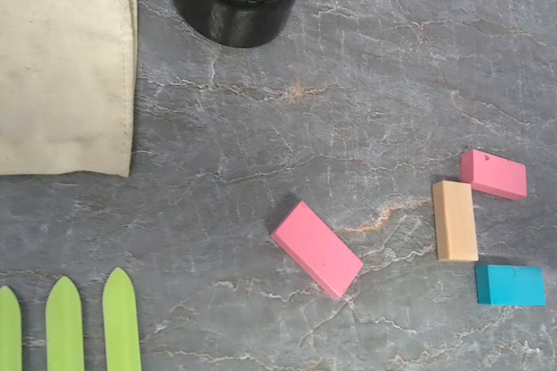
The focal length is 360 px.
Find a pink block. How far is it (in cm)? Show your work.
Location: (305, 238)
Edges: (286, 218), (351, 283)
Apparent span = sqrt((351 - 286)^2 + (283 - 218)^2) = 92 px
Actual span ≈ 6.0 cm
Distance from the camera = focal length * actual span / apparent span = 360 * 6.0 / 92 = 23.5 cm
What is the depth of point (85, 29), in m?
0.229
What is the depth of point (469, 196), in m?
0.298
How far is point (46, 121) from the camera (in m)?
0.209
